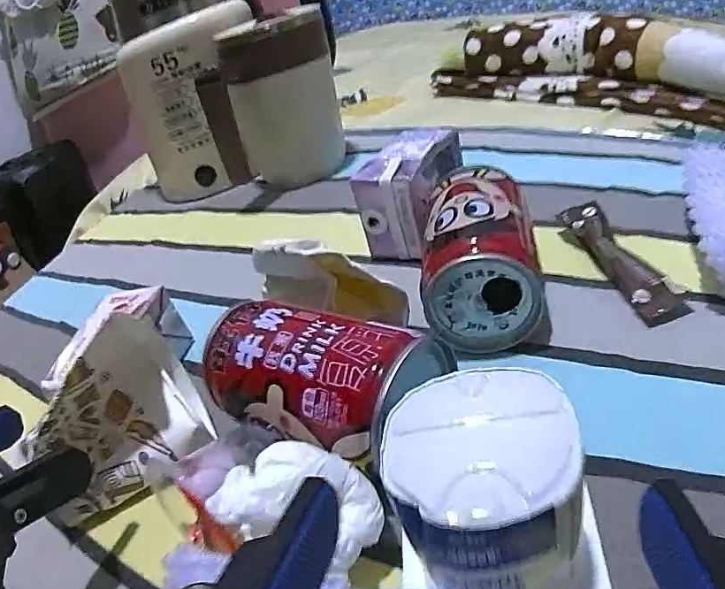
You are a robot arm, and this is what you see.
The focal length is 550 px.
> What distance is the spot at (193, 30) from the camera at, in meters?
0.397 meters
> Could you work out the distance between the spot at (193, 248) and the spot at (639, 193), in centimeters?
30.7 centimeters
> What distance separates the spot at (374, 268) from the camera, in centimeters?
29.9 centimeters
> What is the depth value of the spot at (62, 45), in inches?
39.5 inches
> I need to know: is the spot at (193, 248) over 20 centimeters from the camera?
yes
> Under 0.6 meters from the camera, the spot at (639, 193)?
yes
